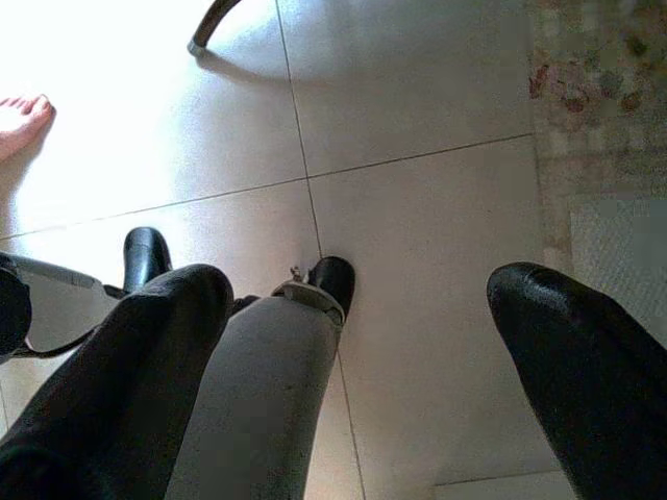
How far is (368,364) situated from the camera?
0.63m

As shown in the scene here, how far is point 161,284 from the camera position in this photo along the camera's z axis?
0.272 ft

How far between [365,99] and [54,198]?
501 millimetres

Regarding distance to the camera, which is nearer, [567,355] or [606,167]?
[567,355]

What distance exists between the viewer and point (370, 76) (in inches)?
23.87

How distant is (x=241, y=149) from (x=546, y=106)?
446 millimetres

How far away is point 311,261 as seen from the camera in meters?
0.63

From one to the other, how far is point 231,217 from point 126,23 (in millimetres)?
332

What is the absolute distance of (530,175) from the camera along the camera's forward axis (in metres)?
0.60

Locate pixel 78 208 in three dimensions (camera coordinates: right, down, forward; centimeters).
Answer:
(-39.0, -5.5, 65.4)

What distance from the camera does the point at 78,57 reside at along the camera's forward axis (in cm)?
64.5

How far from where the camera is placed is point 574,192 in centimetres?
59.8

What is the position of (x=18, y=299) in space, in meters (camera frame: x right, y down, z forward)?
(-0.237, 0.042, 0.321)

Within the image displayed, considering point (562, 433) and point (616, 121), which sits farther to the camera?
point (616, 121)

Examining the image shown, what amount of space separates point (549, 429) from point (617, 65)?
2.252ft

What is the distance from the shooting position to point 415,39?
60.0 cm

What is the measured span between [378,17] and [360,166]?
21.3 centimetres

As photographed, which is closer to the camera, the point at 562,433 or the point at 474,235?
the point at 562,433

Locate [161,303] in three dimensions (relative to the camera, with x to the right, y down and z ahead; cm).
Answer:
(-3.0, 1.1, 7.5)

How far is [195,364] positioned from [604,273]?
657 millimetres

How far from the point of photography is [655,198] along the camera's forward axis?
22.97 inches
